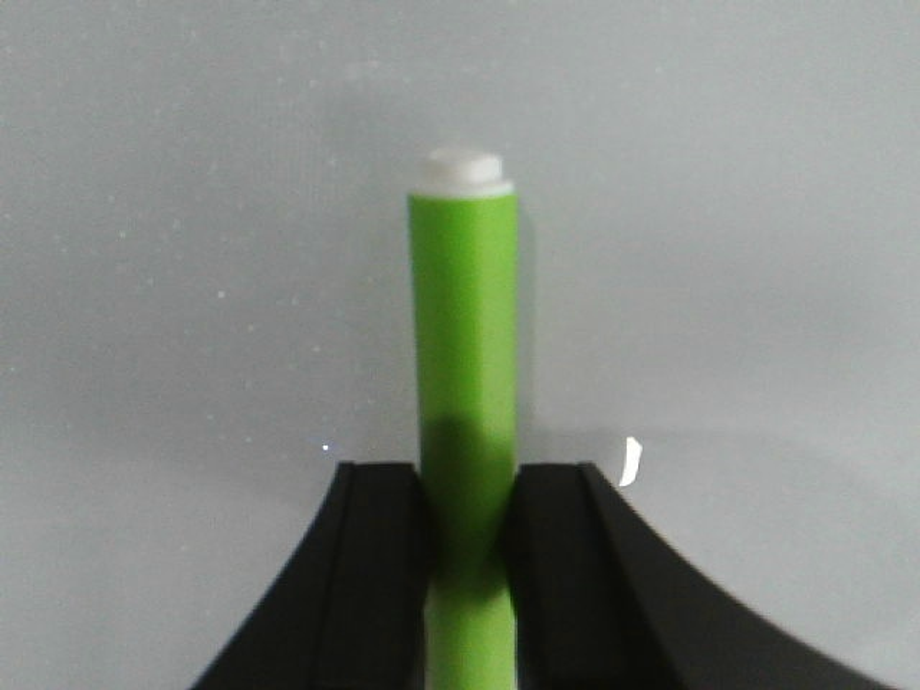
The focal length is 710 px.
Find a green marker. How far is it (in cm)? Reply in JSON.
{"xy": [462, 204], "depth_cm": 9.0}
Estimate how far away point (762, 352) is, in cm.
12.8
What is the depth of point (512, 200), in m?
0.09
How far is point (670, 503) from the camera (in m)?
0.14
